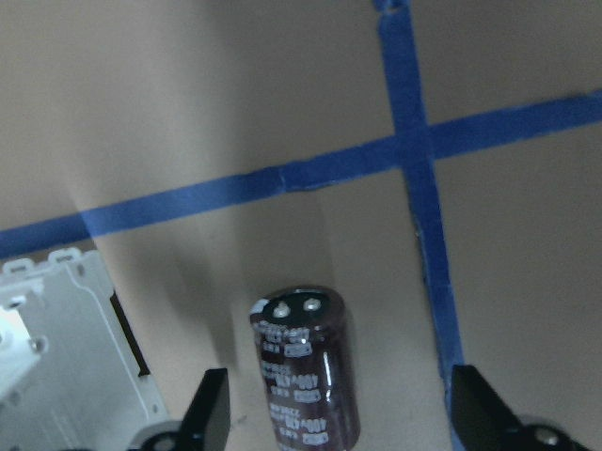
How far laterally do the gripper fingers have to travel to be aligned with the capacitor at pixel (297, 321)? 0.6 in left, approximately.
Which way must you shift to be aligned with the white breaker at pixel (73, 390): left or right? Left.
